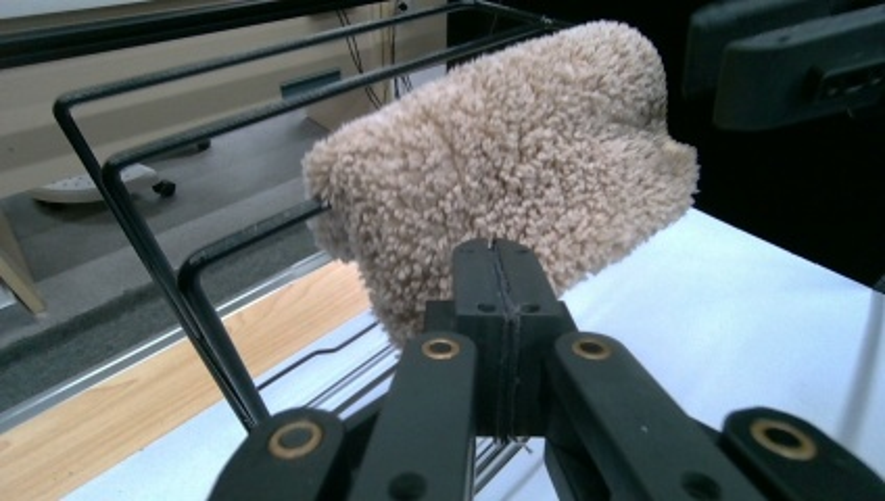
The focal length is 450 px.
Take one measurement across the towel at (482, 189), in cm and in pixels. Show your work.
Physical size ~ 12.5 cm
Opposite edges: (324, 250), (663, 121)
Apparent size = sqrt((663 - 324)**2 + (250 - 121)**2) = 363 px
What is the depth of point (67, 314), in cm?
114.0
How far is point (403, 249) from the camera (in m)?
0.134
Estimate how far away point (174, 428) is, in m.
0.344
